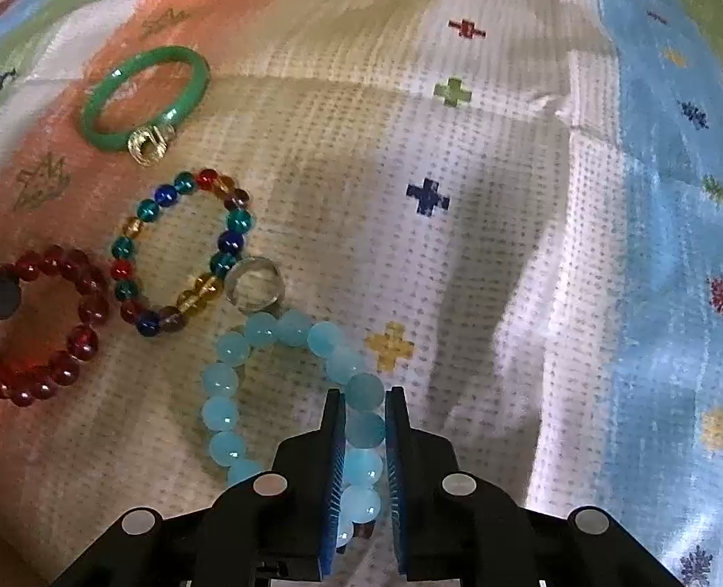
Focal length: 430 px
Distance of the striped cloth located at (651,196) from the lens? -> 0.16 m
The spot at (80,531) — depth? -> 0.11 m
Camera-to-spot at (660,190) range? -> 0.16 m
What is the distance between the camera and the spot at (371,434)? -> 0.12 m
